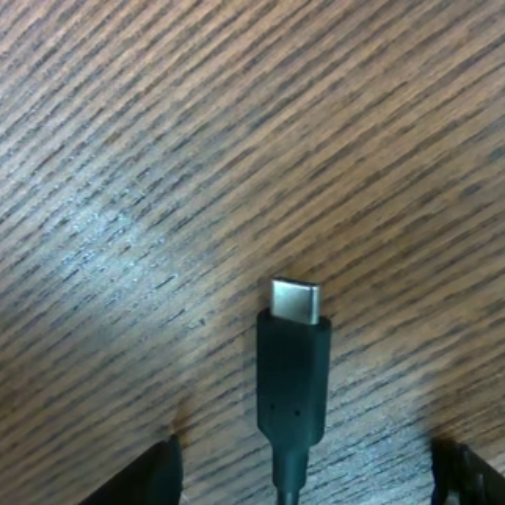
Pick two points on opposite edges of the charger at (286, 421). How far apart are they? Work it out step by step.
Physical size ≈ 1.2 cm
Edges: (257, 421), (325, 421)
Apparent size = 325 − 257 = 68 px
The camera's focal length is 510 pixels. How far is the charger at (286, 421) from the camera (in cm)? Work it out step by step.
Distance from the camera = focal length × physical size / apparent size = 510 × 1.2 / 68 = 9.0 cm
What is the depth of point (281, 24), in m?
0.071
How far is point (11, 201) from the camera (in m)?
0.084
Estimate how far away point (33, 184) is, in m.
0.082
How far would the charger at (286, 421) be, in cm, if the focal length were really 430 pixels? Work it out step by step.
Distance from the camera = focal length × physical size / apparent size = 430 × 1.2 / 68 = 7.6 cm
